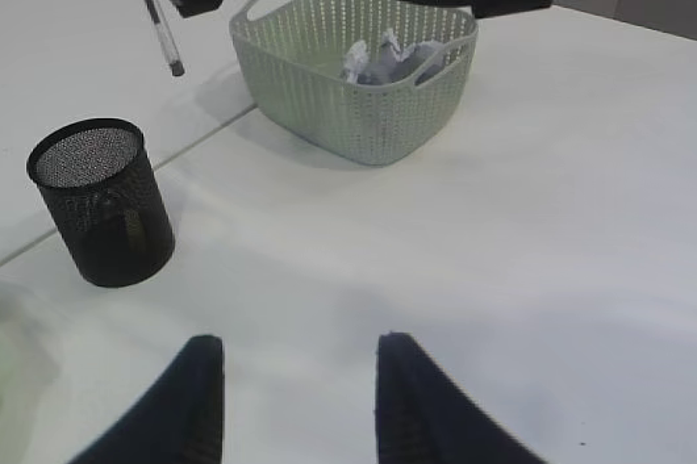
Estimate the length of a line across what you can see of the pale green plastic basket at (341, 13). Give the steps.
True size ≈ 21.3 cm
Opposite edges: (232, 36), (460, 100)
Size in the image = √((460 - 232)² + (100 - 36)²) = 237 px
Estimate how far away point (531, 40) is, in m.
0.709
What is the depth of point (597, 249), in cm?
47.9
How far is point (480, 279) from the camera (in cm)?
47.0
